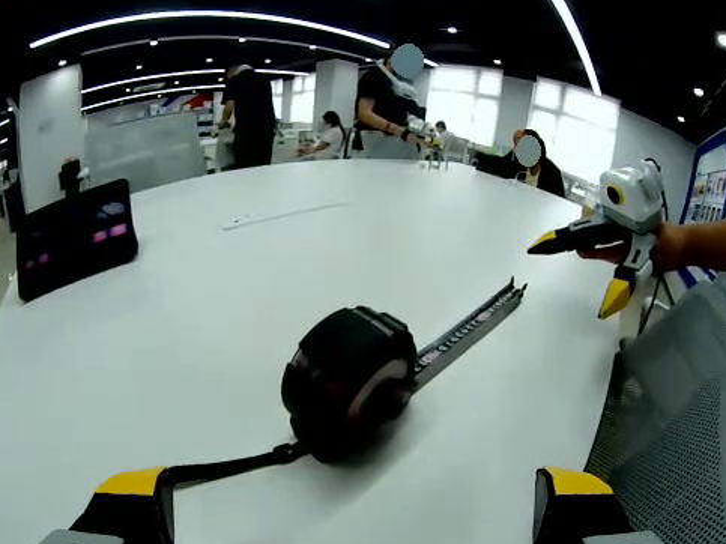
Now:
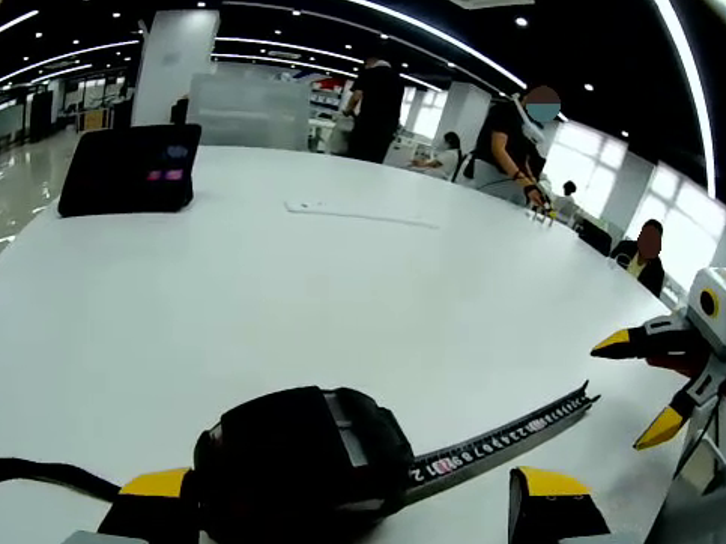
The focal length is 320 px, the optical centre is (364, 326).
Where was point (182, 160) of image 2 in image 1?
[122, 214]
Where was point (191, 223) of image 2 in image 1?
[146, 267]
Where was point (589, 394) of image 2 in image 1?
[518, 285]
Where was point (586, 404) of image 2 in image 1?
[518, 293]
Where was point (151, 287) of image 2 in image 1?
[150, 323]
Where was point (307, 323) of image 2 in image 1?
[288, 304]
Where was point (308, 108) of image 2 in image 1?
[197, 133]
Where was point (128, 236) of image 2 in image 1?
[102, 294]
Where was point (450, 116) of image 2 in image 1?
[323, 96]
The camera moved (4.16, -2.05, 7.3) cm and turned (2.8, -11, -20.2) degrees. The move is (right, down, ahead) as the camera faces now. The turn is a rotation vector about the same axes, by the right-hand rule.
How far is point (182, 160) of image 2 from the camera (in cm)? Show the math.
Same point in image 1: (122, 214)
Lens distortion: too large to triangulate
Estimated depth ≈ 36.4 cm
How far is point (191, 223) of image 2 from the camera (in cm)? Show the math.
Same point in image 1: (146, 267)
Lens distortion: too large to triangulate
Estimated depth ≈ 35.6 cm
